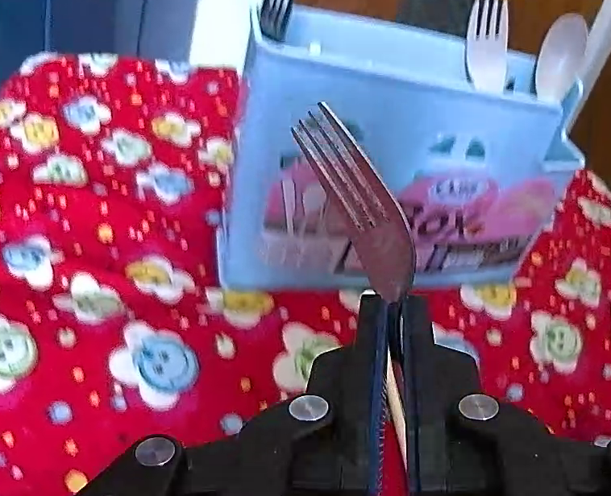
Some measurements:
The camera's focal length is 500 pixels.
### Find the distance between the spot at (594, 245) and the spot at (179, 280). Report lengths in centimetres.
32.4 cm

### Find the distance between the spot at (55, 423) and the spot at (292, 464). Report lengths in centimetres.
15.9 cm

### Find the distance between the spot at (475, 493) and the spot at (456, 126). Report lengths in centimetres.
17.3 cm

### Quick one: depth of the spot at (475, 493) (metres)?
0.065 m

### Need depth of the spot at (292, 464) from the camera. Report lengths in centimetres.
7.1 cm

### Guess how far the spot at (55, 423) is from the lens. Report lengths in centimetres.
18.2 cm

